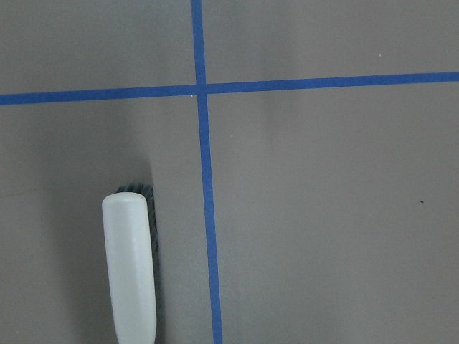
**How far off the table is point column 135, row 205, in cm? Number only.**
5.5

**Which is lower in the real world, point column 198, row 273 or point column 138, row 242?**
point column 198, row 273

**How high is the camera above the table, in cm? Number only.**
33.8

